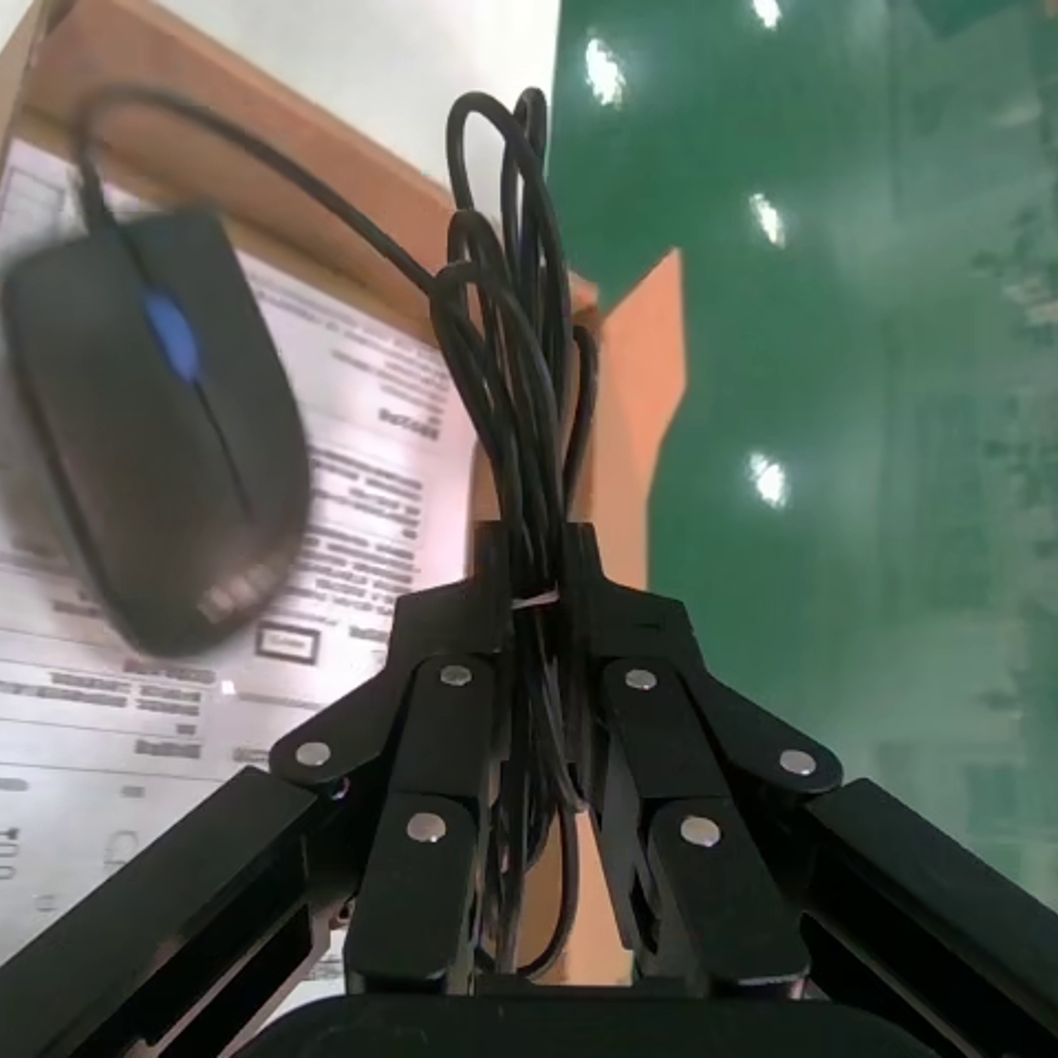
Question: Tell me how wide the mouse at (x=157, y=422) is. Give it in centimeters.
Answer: Roughly 6.8 centimeters.

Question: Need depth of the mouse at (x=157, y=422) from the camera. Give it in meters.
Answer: Looks like 0.239 meters.

